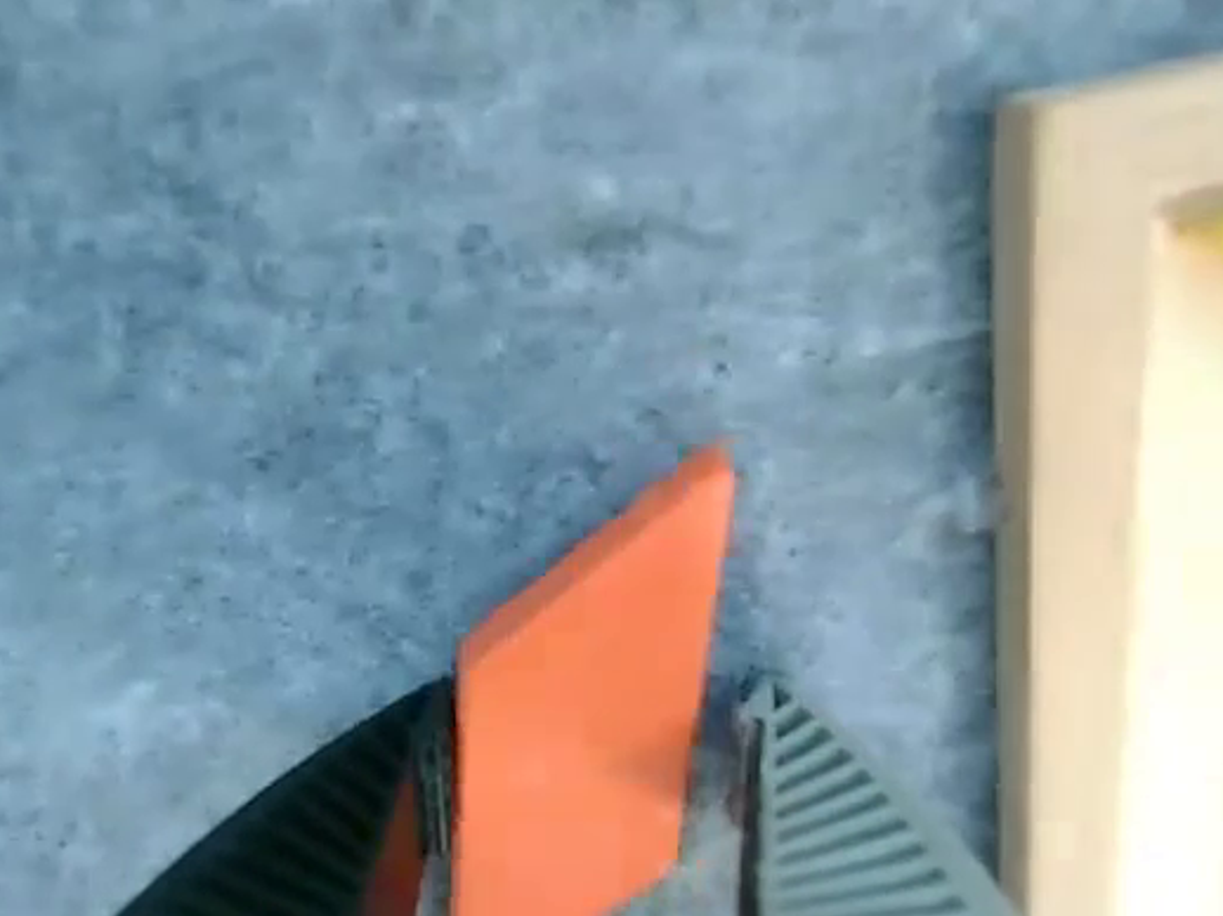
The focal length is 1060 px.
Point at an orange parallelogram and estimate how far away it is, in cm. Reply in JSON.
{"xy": [579, 681], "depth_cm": 10.9}
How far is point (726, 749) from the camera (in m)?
0.12
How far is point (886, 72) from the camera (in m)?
0.09
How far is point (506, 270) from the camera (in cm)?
9.7
